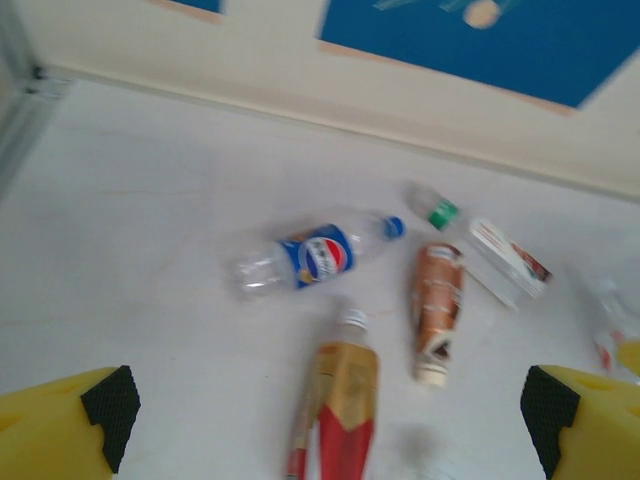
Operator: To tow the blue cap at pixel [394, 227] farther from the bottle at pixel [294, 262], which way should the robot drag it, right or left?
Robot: right
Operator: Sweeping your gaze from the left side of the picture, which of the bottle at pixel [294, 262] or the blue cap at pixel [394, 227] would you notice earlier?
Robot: the bottle
